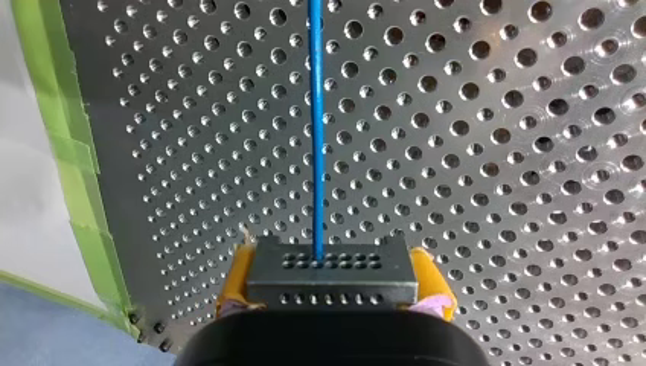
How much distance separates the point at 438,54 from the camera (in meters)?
0.219

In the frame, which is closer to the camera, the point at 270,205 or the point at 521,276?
the point at 521,276

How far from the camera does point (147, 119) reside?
30.5cm

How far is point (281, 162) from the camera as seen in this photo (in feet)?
0.945

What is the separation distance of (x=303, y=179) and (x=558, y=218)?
14.7 centimetres

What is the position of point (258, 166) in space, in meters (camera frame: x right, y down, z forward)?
(-0.043, -0.019, 0.296)

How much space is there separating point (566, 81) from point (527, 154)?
0.040 meters

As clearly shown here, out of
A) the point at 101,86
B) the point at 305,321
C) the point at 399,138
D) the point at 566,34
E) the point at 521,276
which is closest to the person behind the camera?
the point at 305,321

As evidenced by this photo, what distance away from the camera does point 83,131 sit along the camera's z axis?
0.333 metres

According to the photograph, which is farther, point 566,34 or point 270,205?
point 270,205

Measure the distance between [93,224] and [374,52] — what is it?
0.296 m

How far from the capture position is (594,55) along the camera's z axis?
198 mm

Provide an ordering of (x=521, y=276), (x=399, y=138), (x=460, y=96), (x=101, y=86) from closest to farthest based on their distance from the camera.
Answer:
(x=460, y=96), (x=399, y=138), (x=521, y=276), (x=101, y=86)

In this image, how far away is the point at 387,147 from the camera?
25.6cm

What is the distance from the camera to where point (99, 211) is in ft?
1.254

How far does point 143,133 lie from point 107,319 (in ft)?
0.929

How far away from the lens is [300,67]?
0.807ft

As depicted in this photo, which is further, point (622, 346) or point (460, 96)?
point (622, 346)

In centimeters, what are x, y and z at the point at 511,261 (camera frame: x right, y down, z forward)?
(11.0, 3.9, 27.3)

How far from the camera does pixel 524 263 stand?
27.0 cm

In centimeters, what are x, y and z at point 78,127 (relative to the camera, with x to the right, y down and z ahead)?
(-17.8, -4.9, 33.2)

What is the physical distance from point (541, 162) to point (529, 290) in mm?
90

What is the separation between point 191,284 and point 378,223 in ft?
0.639
